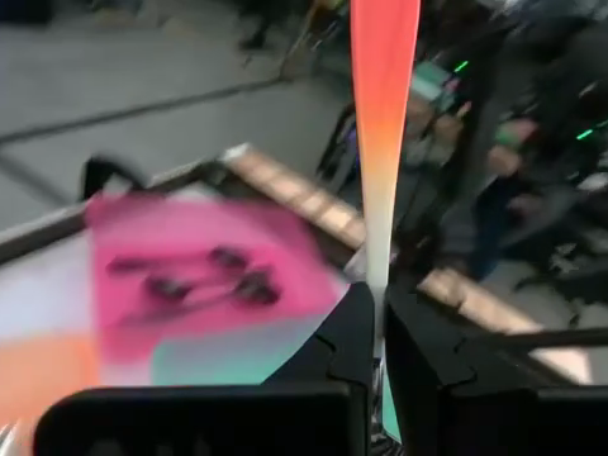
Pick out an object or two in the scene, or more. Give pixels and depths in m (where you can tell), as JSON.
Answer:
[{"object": "orange handle", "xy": [383, 114]}, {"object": "pink tray", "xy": [298, 247], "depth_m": 0.572}]

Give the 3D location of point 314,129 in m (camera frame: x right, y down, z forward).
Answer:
(0.092, -0.776, 3.260)

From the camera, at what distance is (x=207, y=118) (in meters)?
2.747

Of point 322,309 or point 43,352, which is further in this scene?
point 322,309

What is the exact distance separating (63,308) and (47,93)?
2.331m

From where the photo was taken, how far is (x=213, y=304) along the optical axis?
0.482m

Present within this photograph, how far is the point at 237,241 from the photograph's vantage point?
1.907ft

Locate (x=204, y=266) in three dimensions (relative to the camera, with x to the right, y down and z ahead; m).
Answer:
(-0.123, 0.048, 0.526)

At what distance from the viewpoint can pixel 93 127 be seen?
219.7 cm

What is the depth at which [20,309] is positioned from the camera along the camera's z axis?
1.326 feet

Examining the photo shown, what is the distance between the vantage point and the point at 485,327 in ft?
1.992

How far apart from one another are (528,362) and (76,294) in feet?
1.977

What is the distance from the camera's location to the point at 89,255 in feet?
1.581

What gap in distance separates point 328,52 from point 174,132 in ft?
8.539

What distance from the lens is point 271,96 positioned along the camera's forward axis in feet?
11.339

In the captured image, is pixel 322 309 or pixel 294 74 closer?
pixel 322 309

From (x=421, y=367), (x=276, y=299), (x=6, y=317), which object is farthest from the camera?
(x=276, y=299)

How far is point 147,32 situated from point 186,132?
1603 mm
